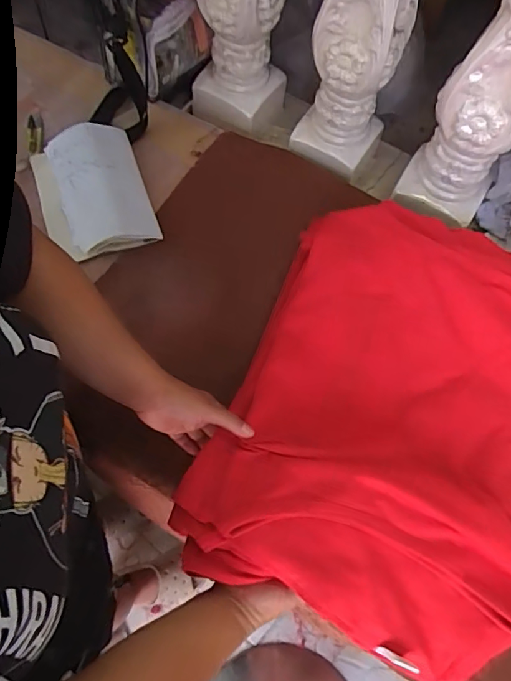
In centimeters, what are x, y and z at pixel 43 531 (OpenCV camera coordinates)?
(-12.6, 11.4, 29.0)

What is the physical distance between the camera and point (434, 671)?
46.4cm

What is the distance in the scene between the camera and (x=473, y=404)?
1.804 feet

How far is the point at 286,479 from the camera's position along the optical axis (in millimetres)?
487

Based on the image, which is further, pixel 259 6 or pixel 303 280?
pixel 259 6

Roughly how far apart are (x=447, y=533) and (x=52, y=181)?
0.694m

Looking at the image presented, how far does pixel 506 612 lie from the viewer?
448 millimetres

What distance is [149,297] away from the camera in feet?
2.302

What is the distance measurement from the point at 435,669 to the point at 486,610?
0.245 ft

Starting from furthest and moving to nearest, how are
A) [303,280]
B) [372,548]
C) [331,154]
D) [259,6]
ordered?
[331,154], [259,6], [303,280], [372,548]

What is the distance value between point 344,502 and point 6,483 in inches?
12.05

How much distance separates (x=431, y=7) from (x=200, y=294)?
0.956 m

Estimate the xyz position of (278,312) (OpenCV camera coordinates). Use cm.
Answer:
(3.0, -3.6, 62.7)

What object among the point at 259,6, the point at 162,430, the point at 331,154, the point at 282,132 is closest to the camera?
the point at 162,430

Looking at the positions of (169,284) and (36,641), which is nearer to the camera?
(36,641)

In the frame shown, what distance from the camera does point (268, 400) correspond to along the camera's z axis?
554 millimetres

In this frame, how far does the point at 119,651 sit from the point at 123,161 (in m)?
0.621

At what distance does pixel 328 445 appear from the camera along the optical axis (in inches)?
19.92

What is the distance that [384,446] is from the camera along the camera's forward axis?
1.692ft

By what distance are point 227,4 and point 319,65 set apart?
0.511 ft

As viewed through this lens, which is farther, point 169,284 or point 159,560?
point 159,560

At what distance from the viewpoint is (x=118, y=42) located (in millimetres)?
701

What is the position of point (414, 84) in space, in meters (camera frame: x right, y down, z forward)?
(0.328, -0.528, 1.003)
